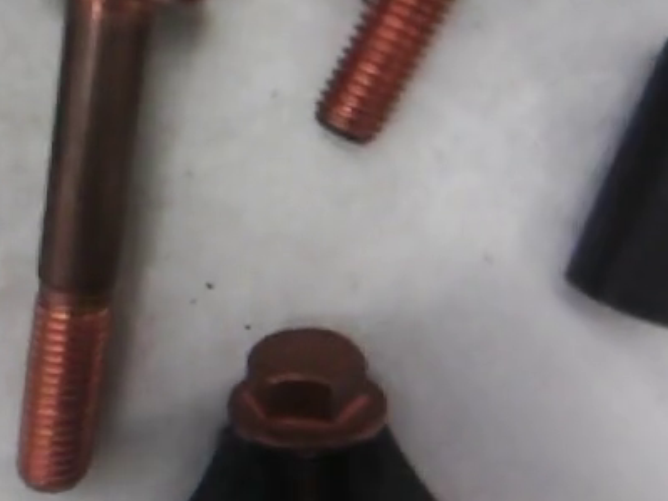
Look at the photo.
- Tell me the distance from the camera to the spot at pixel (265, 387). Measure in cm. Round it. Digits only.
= 10
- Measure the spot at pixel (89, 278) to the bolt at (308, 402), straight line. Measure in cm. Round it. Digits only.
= 3
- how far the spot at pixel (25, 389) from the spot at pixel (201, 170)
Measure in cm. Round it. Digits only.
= 3
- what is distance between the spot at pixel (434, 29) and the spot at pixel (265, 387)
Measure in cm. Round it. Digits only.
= 5
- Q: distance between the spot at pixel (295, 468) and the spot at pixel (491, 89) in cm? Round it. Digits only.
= 5
